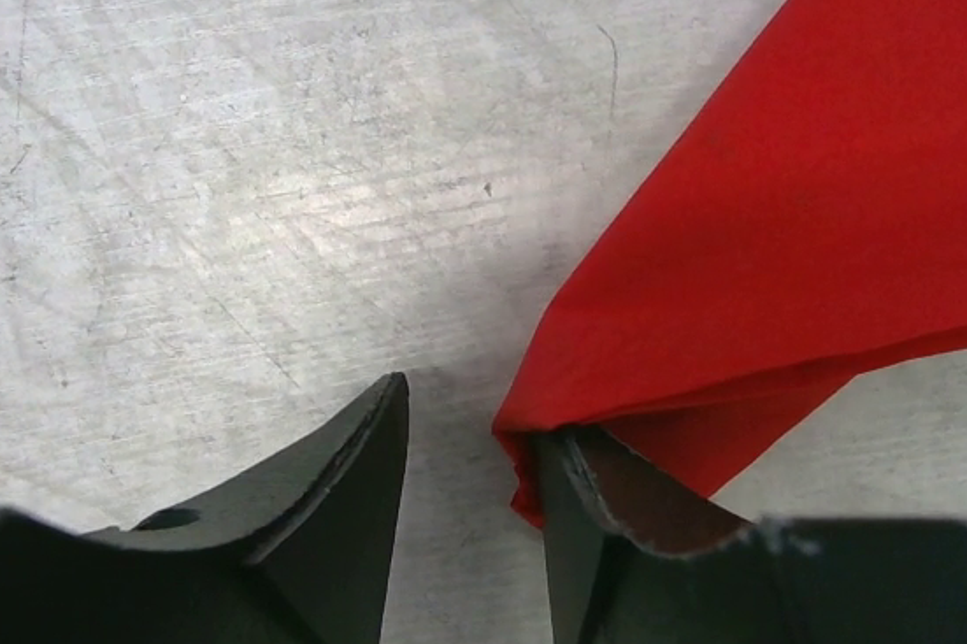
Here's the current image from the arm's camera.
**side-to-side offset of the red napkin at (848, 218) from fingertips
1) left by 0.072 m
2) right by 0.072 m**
2

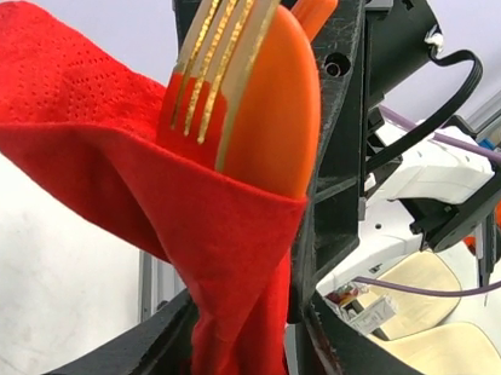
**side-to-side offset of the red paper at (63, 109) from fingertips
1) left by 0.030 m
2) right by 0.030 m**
1

